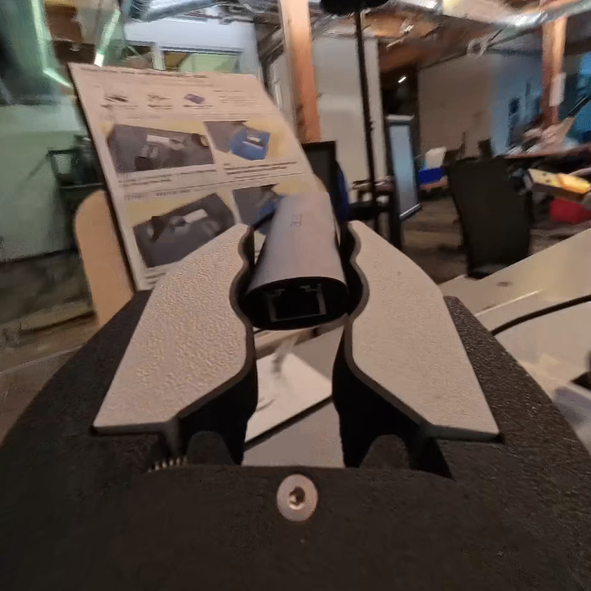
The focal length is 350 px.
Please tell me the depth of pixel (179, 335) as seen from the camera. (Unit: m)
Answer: ~0.082 m
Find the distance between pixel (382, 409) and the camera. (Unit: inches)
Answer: ~2.7 in
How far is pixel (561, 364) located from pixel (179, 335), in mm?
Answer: ~649 mm
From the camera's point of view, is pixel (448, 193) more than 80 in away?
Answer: yes
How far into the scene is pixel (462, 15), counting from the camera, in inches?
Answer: ~157.6 in
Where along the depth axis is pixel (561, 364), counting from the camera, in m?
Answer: ~0.554 m
